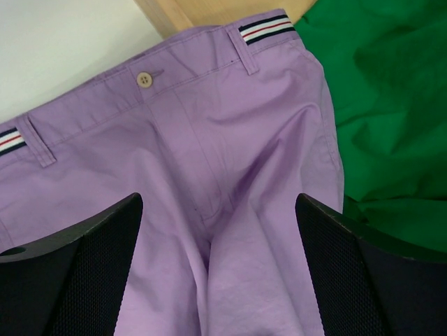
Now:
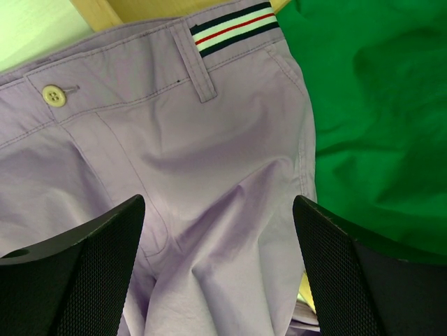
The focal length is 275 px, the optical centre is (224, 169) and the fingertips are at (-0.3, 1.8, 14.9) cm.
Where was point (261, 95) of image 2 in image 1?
[290, 69]
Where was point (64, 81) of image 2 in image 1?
[154, 67]
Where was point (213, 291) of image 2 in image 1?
[266, 225]
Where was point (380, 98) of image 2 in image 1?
[379, 77]
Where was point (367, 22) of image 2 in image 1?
[359, 28]
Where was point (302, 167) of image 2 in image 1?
[326, 128]
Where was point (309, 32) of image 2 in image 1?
[317, 37]
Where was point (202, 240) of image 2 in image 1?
[253, 185]
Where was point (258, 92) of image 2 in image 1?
[288, 67]
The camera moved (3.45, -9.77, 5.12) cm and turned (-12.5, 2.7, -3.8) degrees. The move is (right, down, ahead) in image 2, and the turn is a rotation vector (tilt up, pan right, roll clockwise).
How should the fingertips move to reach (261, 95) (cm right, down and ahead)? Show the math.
Match in image 1: (290, 69)
Lens distortion: small
Corrected for the turn = (290, 69) rotated by (12.5, -2.7, 3.8) degrees = (292, 1)
Disparity in y = 1 - 95 = -94 px
Pixels from centre = 1 - 169 = -168 px
Depth = (focal length * move down - pixels from centre * move ahead) / disparity = (275 * (-9.77) - (-168) * 5.12) / (-94) = (-2686.75 - (-860.16)) / (-94) = -1826.59 / (-94) = 19.4 cm
Right of the camera = (x - centre x) * depth / focal length = (261 - 224) * 19.4 / 275 = 2.6 cm
Down from the camera = (y - centre y) * depth / focal length = (95 - 169) * 19.4 / 275 = -5.2 cm
From the fingertips = (right, down, depth) - fingertips = (2.6, -5.2, 19.4) - (-0.3, 1.8, 14.9) = (2.9, -7.0, 4.5) cm
Between the fingers? no
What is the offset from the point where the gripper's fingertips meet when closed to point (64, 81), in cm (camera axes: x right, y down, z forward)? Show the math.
Match in image 1: (154, 67)
Lens distortion: small
Corrected for the turn = (154, 67) rotated by (12.5, -2.7, 3.8) degrees = (141, -16)
Disparity in y = -16 - 81 = -97 px
Pixels from centre = -16 - 169 = -185 px
Depth = (focal length * move down - pixels from centre * move ahead) / disparity = (275 * (-9.77) - (-185) * 5.12) / (-97) = (-2686.75 - (-947.2)) / (-97) = -1739.55 / (-97) = 17.9 cm
Right of the camera = (x - centre x) * depth / focal length = (64 - 224) * 17.9 / 275 = -10.4 cm
Down from the camera = (y - centre y) * depth / focal length = (81 - 169) * 17.9 / 275 = -5.7 cm
From the fingertips = (right, down, depth) - fingertips = (-10.4, -5.7, 17.9) - (-0.3, 1.8, 14.9) = (-10.1, -7.5, 3.0) cm
Between the fingers? no
